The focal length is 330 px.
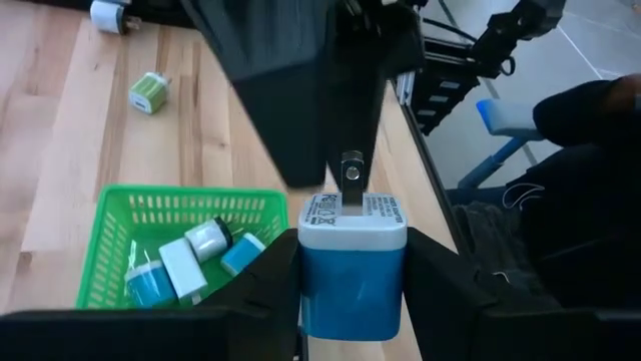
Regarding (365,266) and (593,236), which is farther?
(593,236)

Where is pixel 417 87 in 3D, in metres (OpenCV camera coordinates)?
(0.190, -0.194, 0.656)

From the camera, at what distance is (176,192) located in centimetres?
28.0

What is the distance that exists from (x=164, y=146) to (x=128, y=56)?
145 mm

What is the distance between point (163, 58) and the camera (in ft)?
1.38

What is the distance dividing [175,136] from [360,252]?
34.0 centimetres

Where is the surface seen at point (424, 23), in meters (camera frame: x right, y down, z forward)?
(0.213, -0.337, 0.681)

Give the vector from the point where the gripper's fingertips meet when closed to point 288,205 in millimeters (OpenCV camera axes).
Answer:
(-50, 6, 262)

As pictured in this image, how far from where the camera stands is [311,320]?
0.09 meters

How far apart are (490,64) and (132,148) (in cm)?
66.8

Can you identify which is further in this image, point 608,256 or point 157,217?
point 608,256

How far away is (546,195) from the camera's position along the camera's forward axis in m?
0.68

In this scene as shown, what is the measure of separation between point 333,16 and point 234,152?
31.1cm

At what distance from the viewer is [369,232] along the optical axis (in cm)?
8.8

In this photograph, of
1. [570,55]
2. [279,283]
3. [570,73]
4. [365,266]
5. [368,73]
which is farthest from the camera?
[570,55]

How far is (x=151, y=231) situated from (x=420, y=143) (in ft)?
1.25

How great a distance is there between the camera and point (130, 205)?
0.28 meters

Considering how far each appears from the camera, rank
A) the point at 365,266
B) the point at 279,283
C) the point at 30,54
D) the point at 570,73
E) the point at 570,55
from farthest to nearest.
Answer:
1. the point at 570,55
2. the point at 570,73
3. the point at 30,54
4. the point at 365,266
5. the point at 279,283

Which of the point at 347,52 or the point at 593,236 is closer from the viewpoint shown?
the point at 347,52

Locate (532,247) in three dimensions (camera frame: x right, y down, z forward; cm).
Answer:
(43.3, 13.2, 66.7)

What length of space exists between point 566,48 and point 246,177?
271.8 centimetres

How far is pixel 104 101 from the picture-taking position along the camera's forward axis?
361 mm

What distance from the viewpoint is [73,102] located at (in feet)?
1.14

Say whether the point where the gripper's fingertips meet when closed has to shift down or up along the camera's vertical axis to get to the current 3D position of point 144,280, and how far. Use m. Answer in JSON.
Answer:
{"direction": "down", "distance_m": 0.058}

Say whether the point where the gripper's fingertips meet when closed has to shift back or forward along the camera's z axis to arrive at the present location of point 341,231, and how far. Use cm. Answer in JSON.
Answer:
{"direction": "back", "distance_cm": 2.2}

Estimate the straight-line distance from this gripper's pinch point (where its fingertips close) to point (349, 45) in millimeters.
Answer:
91

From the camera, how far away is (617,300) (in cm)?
51.4
